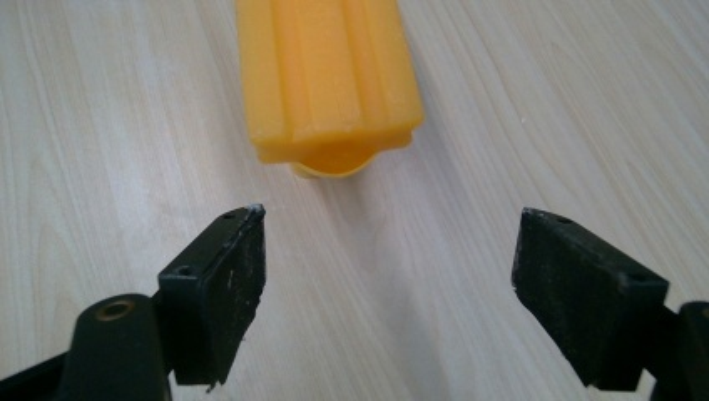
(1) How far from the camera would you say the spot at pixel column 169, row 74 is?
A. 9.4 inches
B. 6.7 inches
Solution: A
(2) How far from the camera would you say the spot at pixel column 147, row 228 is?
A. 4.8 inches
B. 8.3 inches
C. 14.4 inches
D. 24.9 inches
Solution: B
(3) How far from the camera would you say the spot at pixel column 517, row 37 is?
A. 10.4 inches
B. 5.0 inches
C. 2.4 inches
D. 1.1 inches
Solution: A
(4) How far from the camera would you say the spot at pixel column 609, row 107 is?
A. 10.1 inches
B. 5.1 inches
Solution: A
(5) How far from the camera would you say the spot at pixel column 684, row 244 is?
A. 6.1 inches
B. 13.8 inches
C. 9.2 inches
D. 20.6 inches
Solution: C
